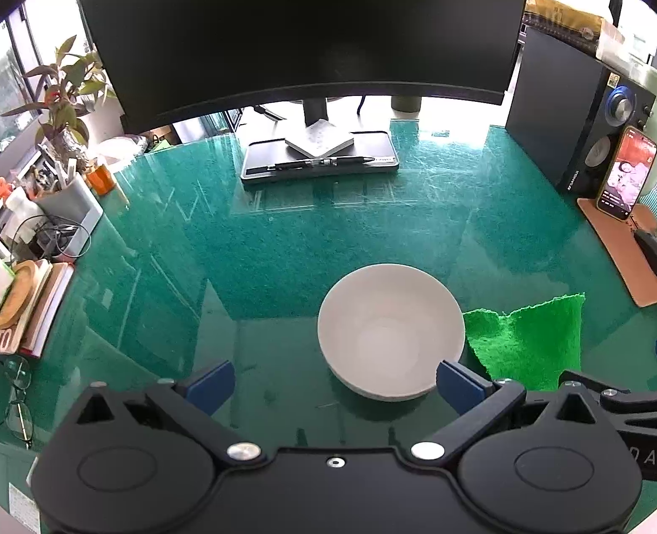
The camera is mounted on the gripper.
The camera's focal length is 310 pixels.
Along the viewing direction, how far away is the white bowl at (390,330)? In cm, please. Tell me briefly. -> 25.2 cm or so.
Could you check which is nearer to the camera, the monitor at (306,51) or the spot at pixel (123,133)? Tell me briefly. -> Going with the monitor at (306,51).
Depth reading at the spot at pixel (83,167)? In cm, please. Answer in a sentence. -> It's roughly 43.5 cm from the lens.
